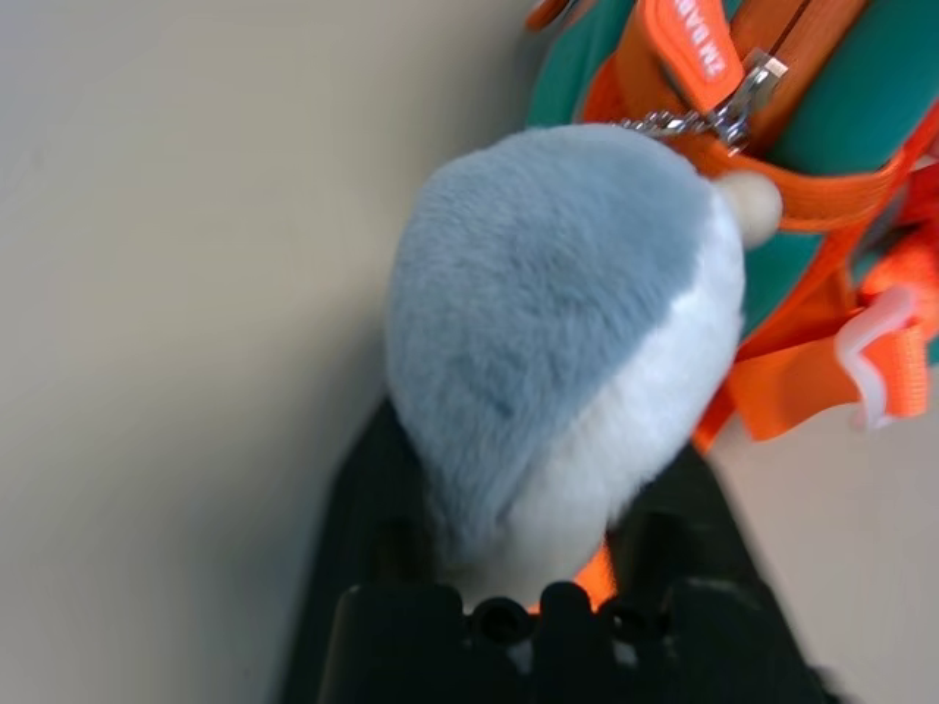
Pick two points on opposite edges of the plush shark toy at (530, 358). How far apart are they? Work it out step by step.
Physical span ~ 5.4 cm
Edge pixels: (388, 307), (699, 419)
Span in pixels = sqrt((699 - 388)**2 + (419 - 307)**2) = 331 px
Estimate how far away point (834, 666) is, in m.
0.18
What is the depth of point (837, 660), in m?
0.18
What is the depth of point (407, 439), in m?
0.10
